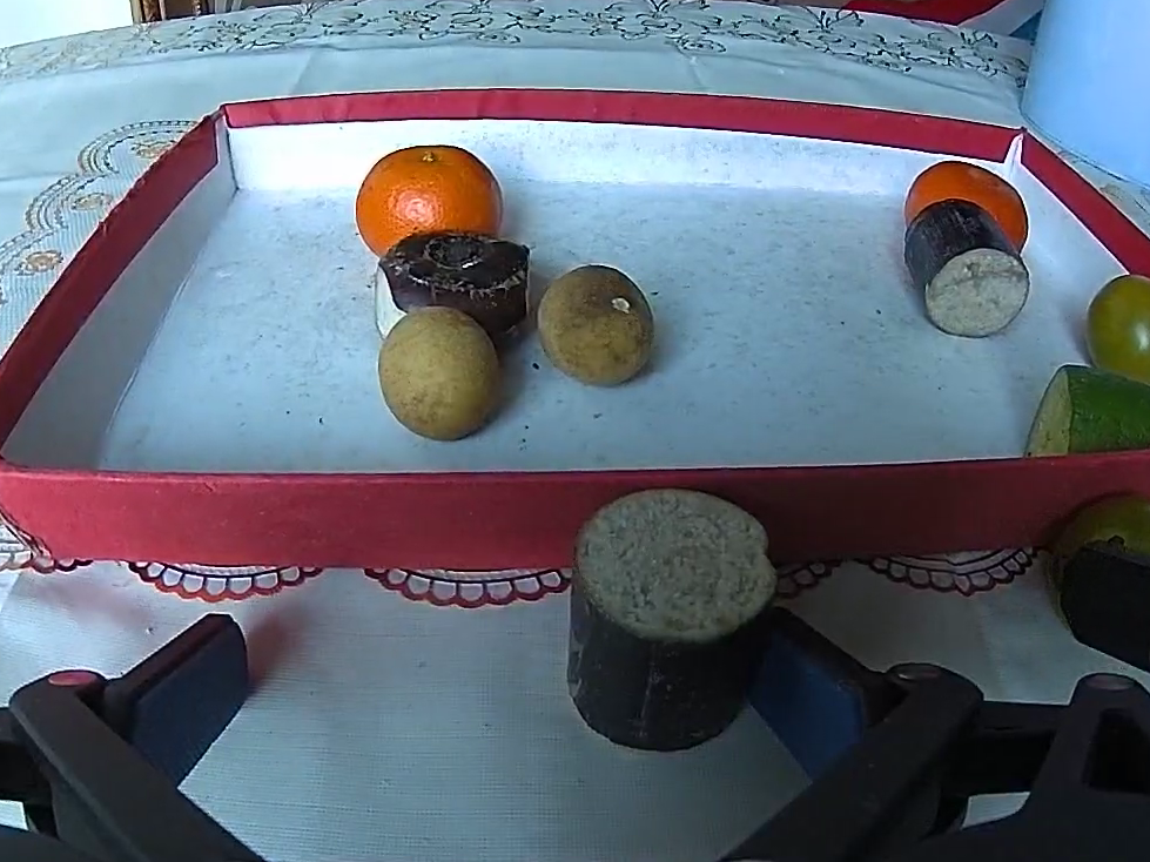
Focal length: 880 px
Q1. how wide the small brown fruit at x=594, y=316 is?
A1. Looks like 2.7 centimeters.

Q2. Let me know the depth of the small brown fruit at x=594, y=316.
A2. 20.4 centimeters.

